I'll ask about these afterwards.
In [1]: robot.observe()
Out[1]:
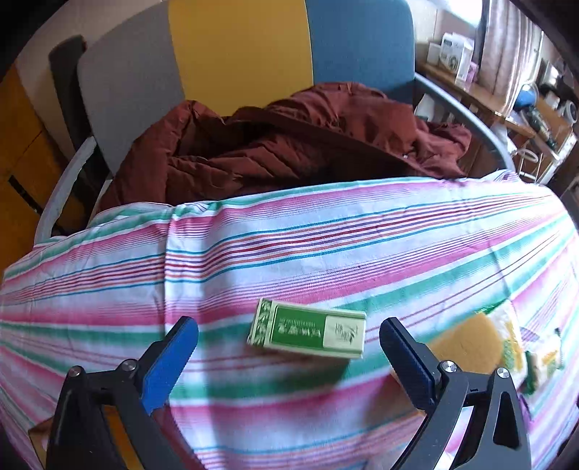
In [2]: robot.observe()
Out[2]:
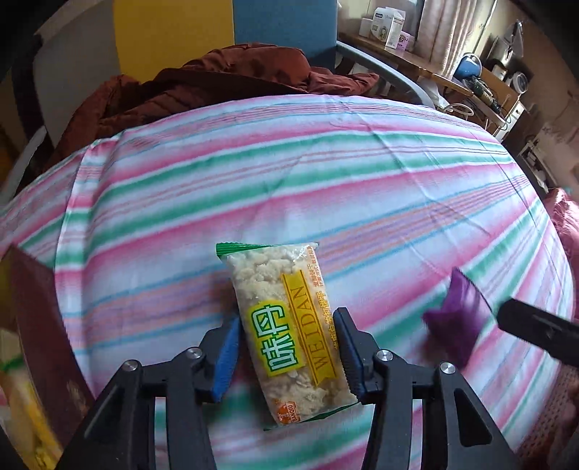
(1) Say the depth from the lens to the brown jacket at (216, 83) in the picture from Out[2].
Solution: 272 mm
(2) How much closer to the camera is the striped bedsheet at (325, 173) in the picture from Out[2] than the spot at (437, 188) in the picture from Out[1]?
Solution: 34 mm
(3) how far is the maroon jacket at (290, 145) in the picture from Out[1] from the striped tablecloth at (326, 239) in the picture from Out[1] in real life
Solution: 156 mm
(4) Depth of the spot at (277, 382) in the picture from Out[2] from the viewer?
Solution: 96 mm
